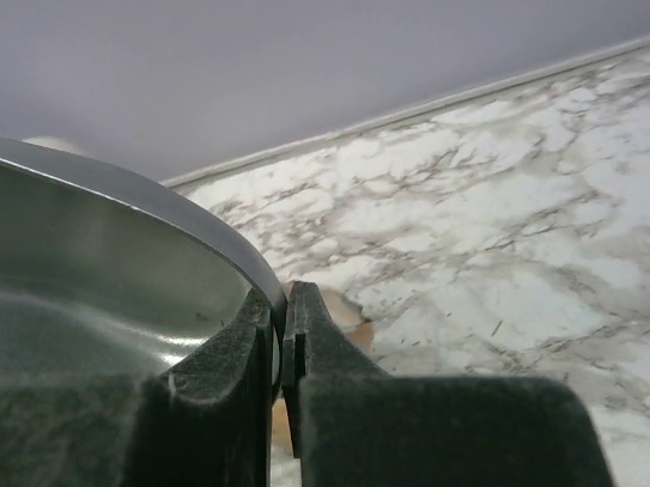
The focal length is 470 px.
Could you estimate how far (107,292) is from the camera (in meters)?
0.16

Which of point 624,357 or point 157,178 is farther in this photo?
point 157,178

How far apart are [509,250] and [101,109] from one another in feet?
2.28

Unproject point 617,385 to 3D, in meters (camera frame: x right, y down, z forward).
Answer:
(0.244, 0.119, 0.402)

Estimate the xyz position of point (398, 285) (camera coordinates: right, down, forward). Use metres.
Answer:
(0.085, 0.048, 0.554)

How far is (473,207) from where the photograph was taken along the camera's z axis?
56.0 cm

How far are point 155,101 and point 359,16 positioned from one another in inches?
14.55

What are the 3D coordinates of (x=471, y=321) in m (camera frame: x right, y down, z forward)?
(0.149, 0.079, 0.491)

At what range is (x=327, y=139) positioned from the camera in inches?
29.92

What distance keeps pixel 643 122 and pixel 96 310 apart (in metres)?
0.57

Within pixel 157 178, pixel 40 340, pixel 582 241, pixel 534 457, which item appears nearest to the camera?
pixel 534 457

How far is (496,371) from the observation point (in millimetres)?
454

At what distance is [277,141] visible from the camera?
2.674 feet

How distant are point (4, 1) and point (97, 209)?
0.70 m

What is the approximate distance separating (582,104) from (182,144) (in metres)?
0.63

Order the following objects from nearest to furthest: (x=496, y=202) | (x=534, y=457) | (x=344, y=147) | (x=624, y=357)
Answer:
(x=534, y=457)
(x=624, y=357)
(x=496, y=202)
(x=344, y=147)

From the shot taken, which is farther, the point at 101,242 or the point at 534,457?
the point at 101,242

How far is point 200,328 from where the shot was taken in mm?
159

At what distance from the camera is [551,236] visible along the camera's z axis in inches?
19.52

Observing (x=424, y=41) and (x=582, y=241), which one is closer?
(x=582, y=241)

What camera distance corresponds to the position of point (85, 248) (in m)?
0.15

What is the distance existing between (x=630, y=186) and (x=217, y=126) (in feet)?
1.98

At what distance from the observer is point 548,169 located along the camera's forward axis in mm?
538
